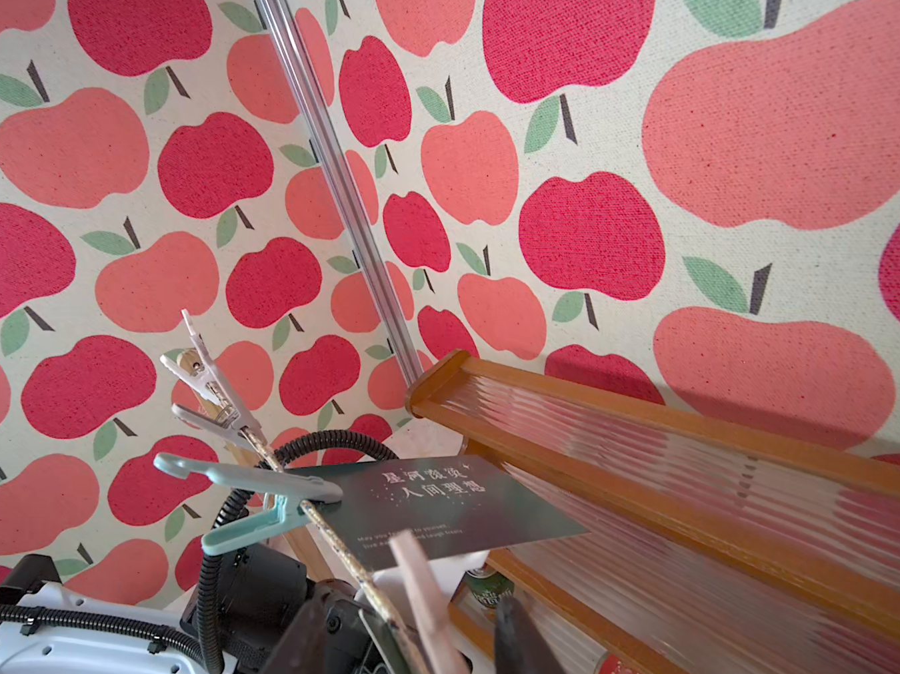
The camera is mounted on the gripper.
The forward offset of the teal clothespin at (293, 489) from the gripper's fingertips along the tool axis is 8.7 centimetres.
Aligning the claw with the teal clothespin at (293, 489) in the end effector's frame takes 4.9 centimetres left and 3.9 centimetres down.
